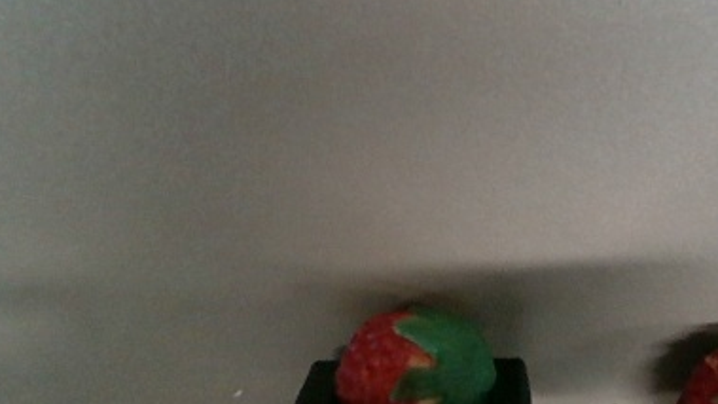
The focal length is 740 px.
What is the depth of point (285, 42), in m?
0.13
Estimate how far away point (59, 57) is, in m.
0.13
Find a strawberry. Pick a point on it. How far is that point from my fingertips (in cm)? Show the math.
Where the fingertips would meet: pixel (418, 401), depth ≈ 16.4 cm
Strawberry: pixel (412, 391), depth ≈ 13.5 cm
Forward = object depth − fingertip depth = 13.5 − 16.4 = -2.9 cm
Right of the fingertips ≈ 0.1 cm
Down from the fingertips ≈ -1.2 cm
Distance = √(forward² + right² + down²) = √((-2.9)² + 0.1² + (-1.2)²) = 3.1 cm
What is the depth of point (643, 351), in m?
0.16
